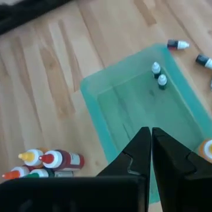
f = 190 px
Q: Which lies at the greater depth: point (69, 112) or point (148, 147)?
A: point (69, 112)
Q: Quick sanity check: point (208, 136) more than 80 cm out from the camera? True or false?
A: false
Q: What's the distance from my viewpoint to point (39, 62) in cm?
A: ~53.1 cm
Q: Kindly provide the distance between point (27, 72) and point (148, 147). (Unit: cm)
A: ~51.4 cm
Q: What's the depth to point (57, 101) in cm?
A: ~47.2 cm
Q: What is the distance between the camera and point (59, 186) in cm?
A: ~3.6 cm
